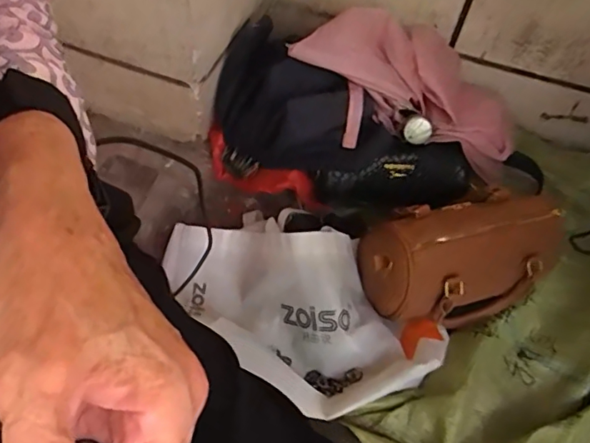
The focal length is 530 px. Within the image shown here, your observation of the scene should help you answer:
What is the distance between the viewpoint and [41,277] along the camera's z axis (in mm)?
167

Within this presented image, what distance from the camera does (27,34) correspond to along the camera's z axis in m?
0.254

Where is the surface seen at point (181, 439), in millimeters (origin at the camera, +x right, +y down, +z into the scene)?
(-38, 73, 179)

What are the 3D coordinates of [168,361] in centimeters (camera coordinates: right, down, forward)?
(-4.3, 4.8, 18.0)

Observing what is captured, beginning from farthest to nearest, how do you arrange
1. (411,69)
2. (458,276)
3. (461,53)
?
1. (461,53)
2. (411,69)
3. (458,276)

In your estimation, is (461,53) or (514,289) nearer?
(514,289)

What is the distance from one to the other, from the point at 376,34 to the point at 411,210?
0.258 m

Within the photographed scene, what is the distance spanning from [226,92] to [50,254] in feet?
2.241

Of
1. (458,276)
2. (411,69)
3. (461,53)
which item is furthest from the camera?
(461,53)

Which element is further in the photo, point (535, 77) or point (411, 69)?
point (535, 77)

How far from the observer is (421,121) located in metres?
0.697

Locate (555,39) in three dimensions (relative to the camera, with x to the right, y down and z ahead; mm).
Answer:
(378, -264, 771)

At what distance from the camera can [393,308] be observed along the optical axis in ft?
2.094

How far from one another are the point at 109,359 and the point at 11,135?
0.100 metres

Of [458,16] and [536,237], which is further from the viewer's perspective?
[458,16]

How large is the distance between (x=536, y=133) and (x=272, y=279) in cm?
52.9

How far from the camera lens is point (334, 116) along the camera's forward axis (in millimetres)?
699

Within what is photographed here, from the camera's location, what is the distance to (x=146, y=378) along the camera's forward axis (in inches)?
6.90

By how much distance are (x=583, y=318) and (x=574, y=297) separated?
0.107ft

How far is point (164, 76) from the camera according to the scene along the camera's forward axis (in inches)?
29.00

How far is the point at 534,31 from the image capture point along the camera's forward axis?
2.526ft

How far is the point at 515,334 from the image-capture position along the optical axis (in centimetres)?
71.0

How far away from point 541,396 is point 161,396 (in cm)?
63.5
